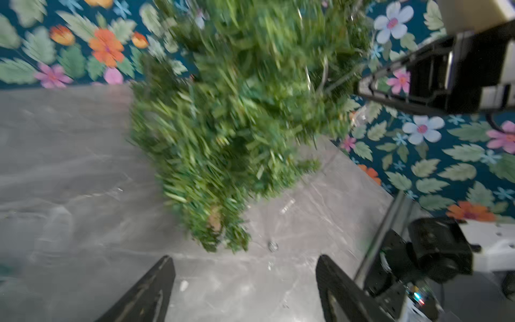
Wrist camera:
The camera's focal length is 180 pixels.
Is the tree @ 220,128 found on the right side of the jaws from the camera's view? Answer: no
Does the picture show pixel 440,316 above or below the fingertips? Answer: below
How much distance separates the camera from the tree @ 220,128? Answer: 0.137m
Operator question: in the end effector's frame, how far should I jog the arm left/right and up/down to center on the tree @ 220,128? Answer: left 0.021m and up 0.048m
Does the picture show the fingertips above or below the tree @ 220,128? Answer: below
